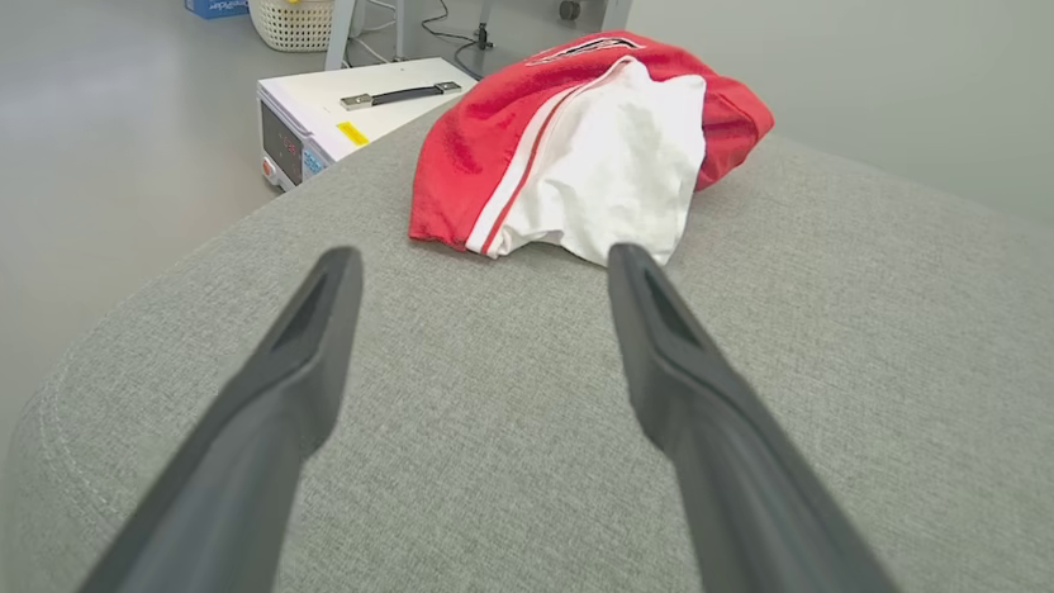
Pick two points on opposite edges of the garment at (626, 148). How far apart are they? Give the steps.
Physical size ≈ 17.1 cm
Edges: (427, 137), (746, 156)
Size in pixels = √((746 - 427)² + (156 - 137)²) = 320 px
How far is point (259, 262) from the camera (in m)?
0.292
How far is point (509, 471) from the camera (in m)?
0.216
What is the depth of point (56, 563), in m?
0.197
